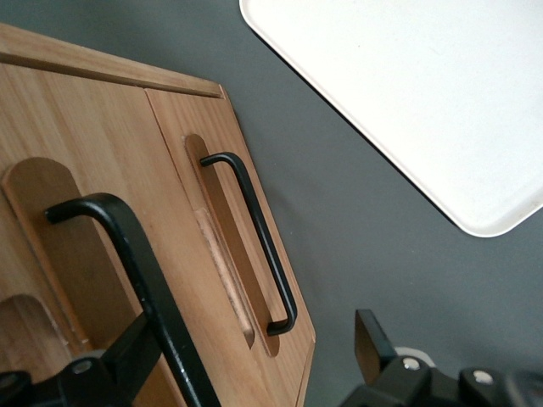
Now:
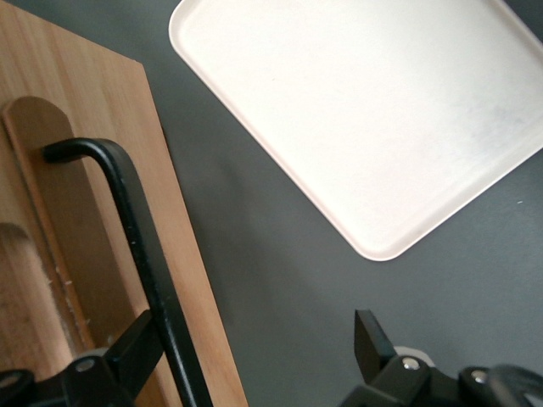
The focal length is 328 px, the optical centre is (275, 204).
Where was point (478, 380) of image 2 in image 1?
on the gripper
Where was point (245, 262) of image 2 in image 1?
[331, 247]
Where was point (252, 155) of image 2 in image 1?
[336, 131]
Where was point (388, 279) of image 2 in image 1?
[494, 256]
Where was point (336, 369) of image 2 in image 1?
[434, 354]
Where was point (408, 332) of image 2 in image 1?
[518, 313]
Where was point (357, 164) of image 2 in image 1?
[459, 131]
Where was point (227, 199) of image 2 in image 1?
[309, 181]
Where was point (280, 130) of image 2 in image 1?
[368, 100]
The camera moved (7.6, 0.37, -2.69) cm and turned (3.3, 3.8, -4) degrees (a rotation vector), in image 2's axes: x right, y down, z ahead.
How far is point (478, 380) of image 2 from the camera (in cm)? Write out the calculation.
Same point in image 1: it moves with the camera, so can't triangulate
Depth by eye ≈ 8.8 cm
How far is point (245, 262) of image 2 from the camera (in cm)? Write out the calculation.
Same point in image 1: (331, 247)
Lens distortion: small
Without the rotation = (331, 247) rotated by (-3.3, -3.8, 4) degrees = (305, 269)
Shift in x = 305 - 245 = 60 px
Pixels from centre = 305 - 275 = 30 px
Depth = (focal length · move right - pixels from centre · move ahead) / shift = (328 · 7.6 - 30 · (-2.69)) / 60 = (2492.8 - (-80.7)) / 60 = 2573.5 / 60 = 42.9 cm
